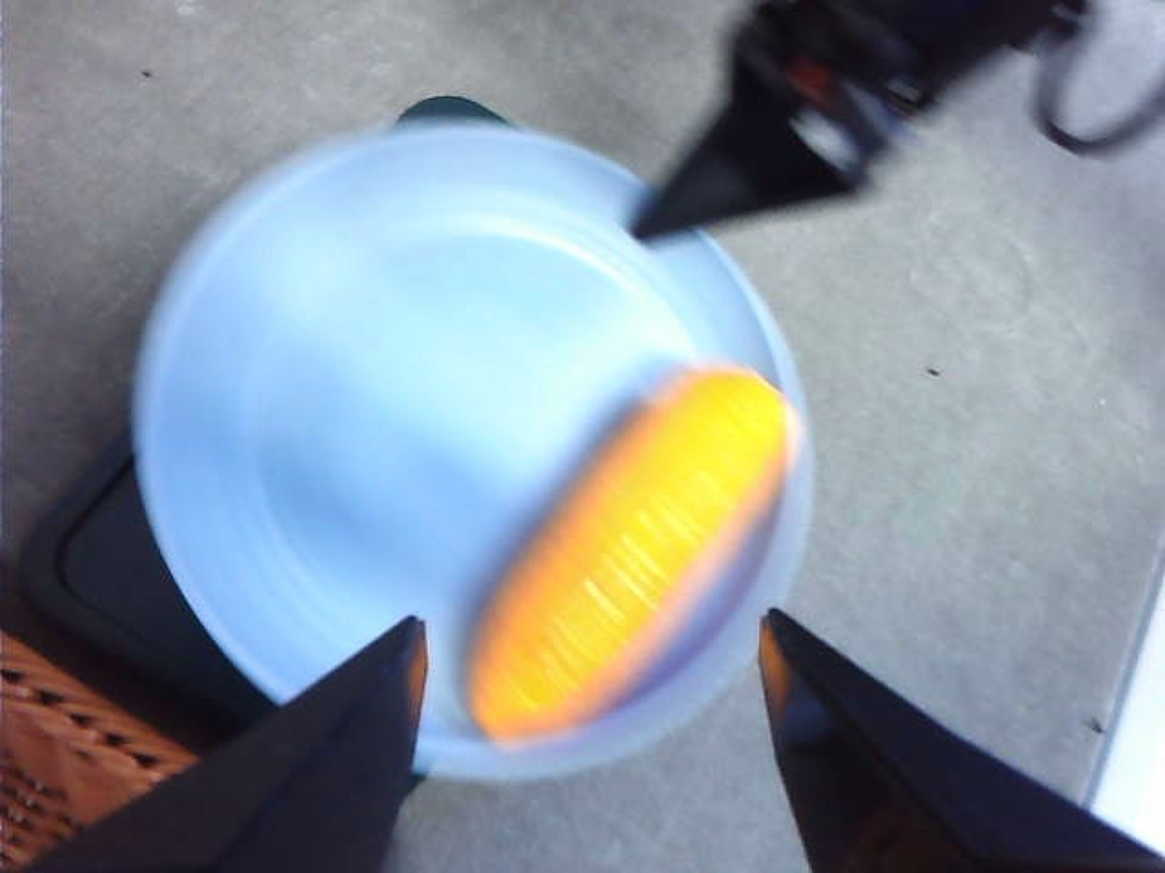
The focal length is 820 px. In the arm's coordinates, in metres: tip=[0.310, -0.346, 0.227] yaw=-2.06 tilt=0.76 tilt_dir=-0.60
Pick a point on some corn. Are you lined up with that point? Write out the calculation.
Corn: pixel (628, 548)
Going straight down, the gripper lands at: (552, 708)
Error right in the image ≈ 0.023 m
Error up in the image ≈ 0.048 m
Image right, in the arm's axes = (cos(yaw), sin(yaw)) = (cos(-2.06), sin(-2.06)) = (-0.470, -0.883)
Image up, in the arm's axes = (-sin(yaw), cos(yaw)) = (0.883, -0.470)
Move = error right × image right + error up × image up = 0.023 × (-0.470, -0.883) + 0.048 × (0.883, -0.470) = (0.032, -0.043) m
Goal = tip + move = (0.310, -0.346) + (0.032, -0.043) = (0.342, -0.389) m
Distance to move = √(0.032² + (-0.043)²) = 0.054 m
Lined up (within 0.02 m)? 0.054 ≥ 0.02, so no
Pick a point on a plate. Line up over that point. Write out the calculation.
Plate: pixel (366, 382)
Going straight down, the gripper lands at: (552, 708)
Error right in the image ≈ -0.063 m
Error up in the image ≈ 0.101 m
Image right, in the arm's axes = (cos(yaw), sin(yaw)) = (cos(-2.06), sin(-2.06)) = (-0.470, -0.883)
Image up, in the arm's axes = (-sin(yaw), cos(yaw)) = (0.883, -0.470)
Move = error right × image right + error up × image up = -0.063 × (-0.470, -0.883) + 0.101 × (0.883, -0.470) = (0.119, 0.008) m
Goal = tip + move = (0.310, -0.346) + (0.119, 0.008) = (0.429, -0.338) m
Distance to move = √(0.119² + 0.008²) = 0.119 m
Lined up already (within 0.02 m)? 0.119 ≥ 0.02, so no
